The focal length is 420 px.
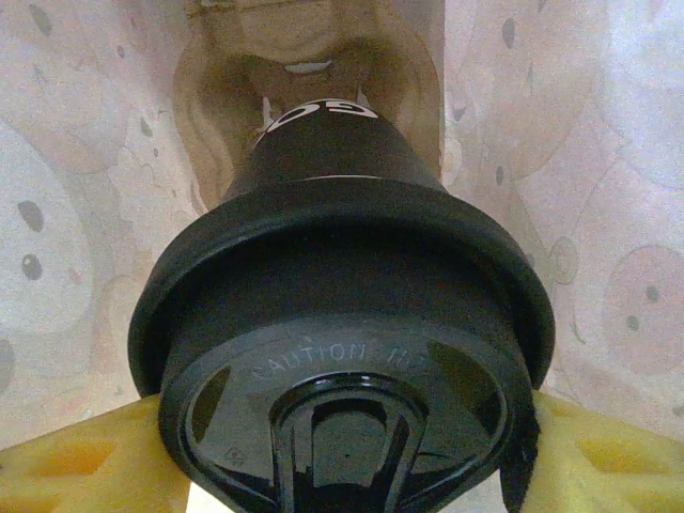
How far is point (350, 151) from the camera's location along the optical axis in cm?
9.4

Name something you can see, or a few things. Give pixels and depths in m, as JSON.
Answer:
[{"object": "tan pulp holder", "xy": [310, 43], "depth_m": 0.154}, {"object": "takeout coffee", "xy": [340, 321], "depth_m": 0.060}]

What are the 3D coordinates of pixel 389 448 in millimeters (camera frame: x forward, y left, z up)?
(79, -10, -36)

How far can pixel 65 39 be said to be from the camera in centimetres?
11.3

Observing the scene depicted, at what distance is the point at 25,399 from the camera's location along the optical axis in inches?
3.44

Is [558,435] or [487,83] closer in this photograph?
[558,435]

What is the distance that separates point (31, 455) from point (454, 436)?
72 millimetres

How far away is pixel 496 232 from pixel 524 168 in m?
0.055

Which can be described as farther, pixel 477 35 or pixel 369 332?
pixel 477 35

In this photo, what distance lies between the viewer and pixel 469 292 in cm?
7.1

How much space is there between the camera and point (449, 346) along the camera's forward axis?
2.57 inches

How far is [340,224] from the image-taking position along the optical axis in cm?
6.8

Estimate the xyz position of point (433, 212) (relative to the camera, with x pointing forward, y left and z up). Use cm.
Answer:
(6.9, -1.6, 0.8)

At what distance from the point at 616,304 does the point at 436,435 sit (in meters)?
0.047

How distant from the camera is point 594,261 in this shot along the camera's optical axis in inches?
3.60

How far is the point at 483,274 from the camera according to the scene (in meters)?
0.076

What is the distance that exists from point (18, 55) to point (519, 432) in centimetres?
13.7

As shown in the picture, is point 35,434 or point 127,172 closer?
point 35,434
